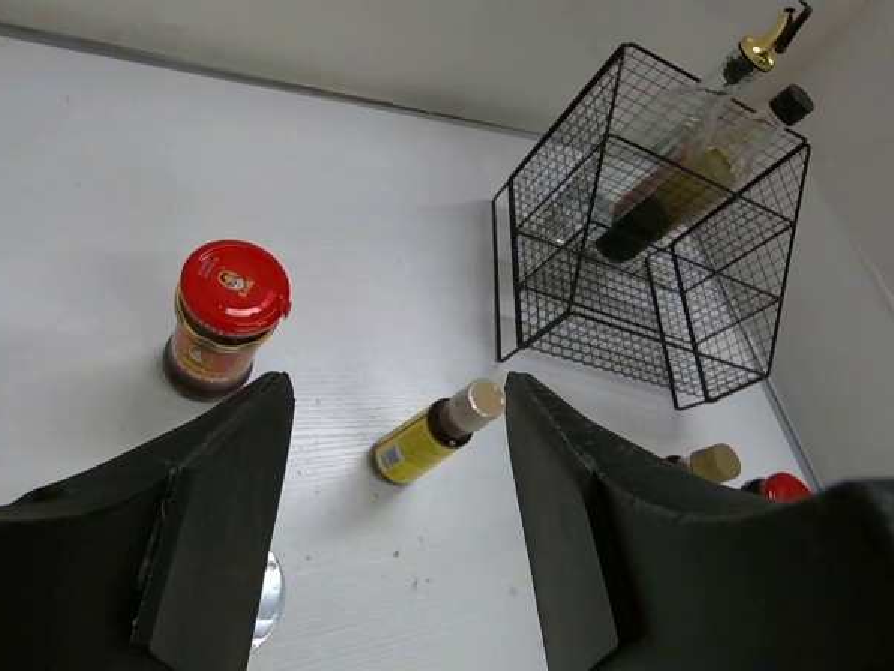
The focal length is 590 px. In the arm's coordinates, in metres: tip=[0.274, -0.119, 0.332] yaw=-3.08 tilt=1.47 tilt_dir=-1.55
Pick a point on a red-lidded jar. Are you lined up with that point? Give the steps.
Red-lidded jar: at (231, 302)
Where the gripper would land if it went straight down: (212, 577)
Error right in the image ≈ -0.032 m (measured in the arm's xy plane; from this camera angle, the point appears right of the landing spot)
Error up in the image ≈ 0.129 m
Image right, in the arm's axes = (cos(yaw), sin(yaw)) = (cos(-3.08), sin(-3.08)) = (-0.998, -0.062)
Image up, in the arm's axes = (-sin(yaw), cos(yaw)) = (0.062, -0.998)
Move = error right × image right + error up × image up = -0.032 × (-0.998, -0.062) + 0.129 × (0.062, -0.998) = (0.040, -0.127) m
Target = tip + move = (0.274, -0.119) + (0.040, -0.127) = (0.314, -0.246) m
Length of the move = √(0.040² + (-0.127)²) = 0.133 m
Lined up (within 0.02 m)? 0.133 ≥ 0.02, so no
